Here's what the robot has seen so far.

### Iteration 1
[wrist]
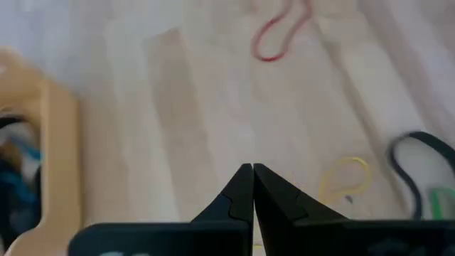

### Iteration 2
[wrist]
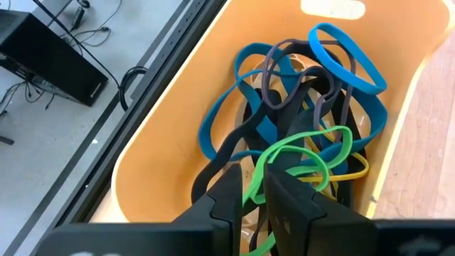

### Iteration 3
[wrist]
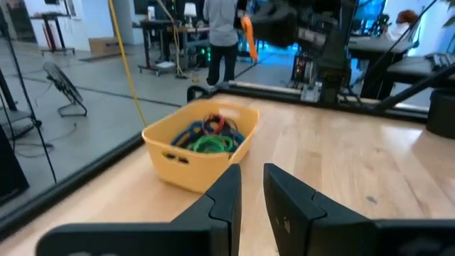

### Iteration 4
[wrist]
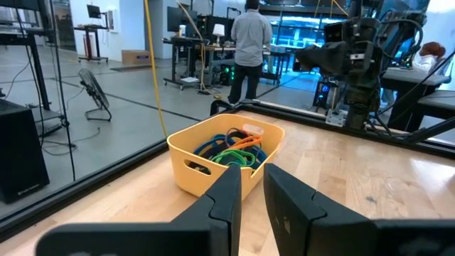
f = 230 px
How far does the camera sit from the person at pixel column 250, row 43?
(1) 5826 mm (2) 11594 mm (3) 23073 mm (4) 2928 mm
(4) 2928 mm
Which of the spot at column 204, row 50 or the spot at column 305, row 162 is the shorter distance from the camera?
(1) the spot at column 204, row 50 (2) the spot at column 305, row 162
(2) the spot at column 305, row 162
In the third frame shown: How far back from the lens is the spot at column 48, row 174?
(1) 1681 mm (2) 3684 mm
(1) 1681 mm
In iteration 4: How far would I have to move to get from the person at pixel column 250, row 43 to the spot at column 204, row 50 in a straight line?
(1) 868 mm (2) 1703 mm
(2) 1703 mm
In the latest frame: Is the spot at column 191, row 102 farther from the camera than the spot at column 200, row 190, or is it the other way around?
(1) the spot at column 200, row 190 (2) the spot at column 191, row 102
(2) the spot at column 191, row 102
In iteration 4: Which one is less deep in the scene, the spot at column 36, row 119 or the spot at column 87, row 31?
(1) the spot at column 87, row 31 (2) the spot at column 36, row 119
(2) the spot at column 36, row 119
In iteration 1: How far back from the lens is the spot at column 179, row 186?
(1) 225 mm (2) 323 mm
(1) 225 mm
